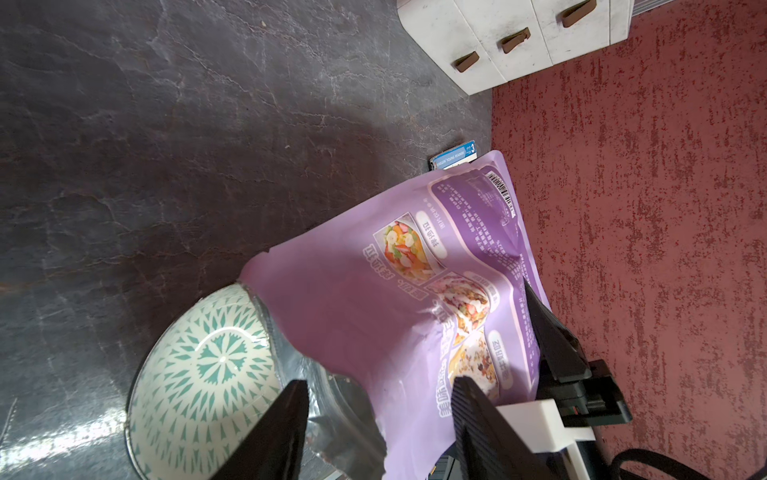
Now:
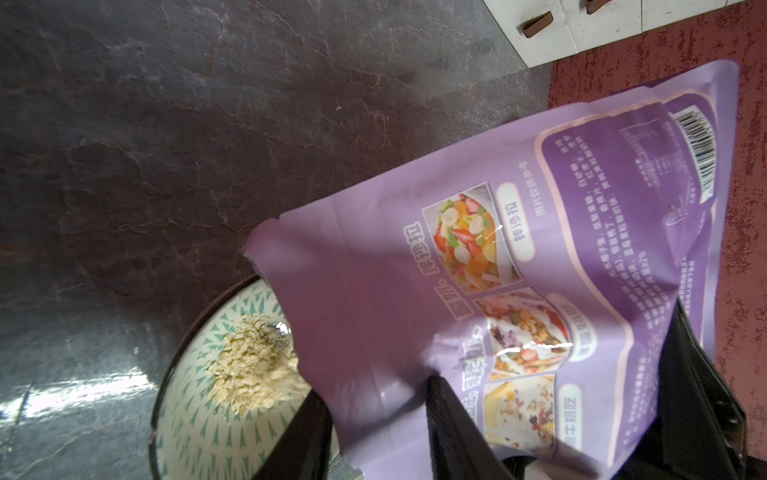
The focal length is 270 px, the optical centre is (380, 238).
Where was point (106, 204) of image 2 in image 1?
[82, 242]
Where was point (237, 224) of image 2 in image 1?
[198, 251]
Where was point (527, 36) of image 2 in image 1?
[460, 71]
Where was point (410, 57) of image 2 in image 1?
[352, 98]
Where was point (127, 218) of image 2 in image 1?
[100, 253]
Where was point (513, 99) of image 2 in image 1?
[456, 123]
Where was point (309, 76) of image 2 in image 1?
[259, 123]
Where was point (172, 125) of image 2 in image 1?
[138, 174]
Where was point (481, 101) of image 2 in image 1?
[424, 128]
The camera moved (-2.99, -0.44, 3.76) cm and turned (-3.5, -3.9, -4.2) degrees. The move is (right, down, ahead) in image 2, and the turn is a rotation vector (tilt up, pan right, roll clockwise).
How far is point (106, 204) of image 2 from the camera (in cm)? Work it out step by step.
In image 1: (82, 242)
Lens distortion: small
With the camera's turn undone = (82, 242) rotated by (3.5, 3.9, 4.2) degrees = (120, 206)
Shift in x = 120 - 106 = 14 px
Pixels from centre = 120 - 380 = -260 px
Depth = (focal length * move right - pixels from centre * move ahead) / shift = (270 * (-2.99) - (-260) * 3.76) / 14 = (-807.3 - (-977.6)) / 14 = 170.3 / 14 = 12.2 cm
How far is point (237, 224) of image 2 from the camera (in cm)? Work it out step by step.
In image 1: (198, 251)
Lens distortion: small
With the camera's turn undone = (198, 251) rotated by (3.5, 3.9, 4.2) degrees = (224, 222)
Shift in x = 224 - 237 = -13 px
Pixels from centre = 224 - 380 = -156 px
Depth = (focal length * move right - pixels from centre * move ahead) / shift = (270 * (-2.99) - (-156) * 3.76) / (-13) = (-807.3 - (-586.56)) / (-13) = -220.74 / (-13) = 17.0 cm
